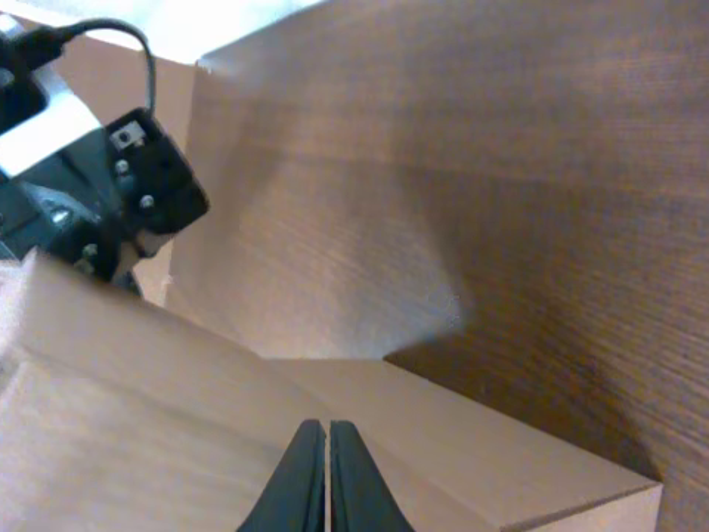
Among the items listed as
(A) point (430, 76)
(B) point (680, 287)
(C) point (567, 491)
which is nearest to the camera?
(C) point (567, 491)

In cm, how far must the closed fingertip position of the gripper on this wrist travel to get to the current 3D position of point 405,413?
14.3

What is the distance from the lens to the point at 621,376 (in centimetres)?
21.4

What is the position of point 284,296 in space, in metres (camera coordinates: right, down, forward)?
(-0.074, 0.032, 0.497)

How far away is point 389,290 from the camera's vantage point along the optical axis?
1.158 feet

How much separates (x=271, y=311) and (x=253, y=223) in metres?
0.122

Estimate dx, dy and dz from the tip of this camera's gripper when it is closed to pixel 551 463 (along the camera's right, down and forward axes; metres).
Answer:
(0.086, 0.046, 0.105)

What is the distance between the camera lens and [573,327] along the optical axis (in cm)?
23.3

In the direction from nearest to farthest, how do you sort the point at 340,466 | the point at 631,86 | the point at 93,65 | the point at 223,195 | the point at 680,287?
the point at 340,466 < the point at 680,287 < the point at 631,86 < the point at 223,195 < the point at 93,65

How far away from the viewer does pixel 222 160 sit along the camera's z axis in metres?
0.702

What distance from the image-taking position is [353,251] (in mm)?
396

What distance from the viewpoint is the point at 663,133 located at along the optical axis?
207 mm

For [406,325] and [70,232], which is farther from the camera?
[406,325]

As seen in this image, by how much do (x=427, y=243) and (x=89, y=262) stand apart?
7.98 inches

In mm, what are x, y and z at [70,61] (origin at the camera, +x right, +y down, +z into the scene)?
(-485, -349, 784)

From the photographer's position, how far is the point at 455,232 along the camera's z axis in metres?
0.302

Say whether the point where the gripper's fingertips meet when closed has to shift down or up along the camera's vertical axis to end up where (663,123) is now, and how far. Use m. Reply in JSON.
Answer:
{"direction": "up", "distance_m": 0.095}

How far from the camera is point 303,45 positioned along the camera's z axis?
0.502m

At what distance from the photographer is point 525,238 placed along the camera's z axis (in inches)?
10.21

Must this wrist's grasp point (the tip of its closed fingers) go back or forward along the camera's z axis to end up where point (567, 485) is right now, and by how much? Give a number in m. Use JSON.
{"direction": "forward", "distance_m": 0.084}

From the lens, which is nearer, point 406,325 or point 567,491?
point 567,491

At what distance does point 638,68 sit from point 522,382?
0.157 m

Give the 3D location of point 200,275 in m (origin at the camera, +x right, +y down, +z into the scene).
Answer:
(-0.249, 0.015, 0.758)

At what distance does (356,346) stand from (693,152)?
0.831ft

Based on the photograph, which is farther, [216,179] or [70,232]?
[216,179]

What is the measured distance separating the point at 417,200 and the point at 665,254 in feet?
0.528

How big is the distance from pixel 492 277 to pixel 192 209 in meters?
0.175
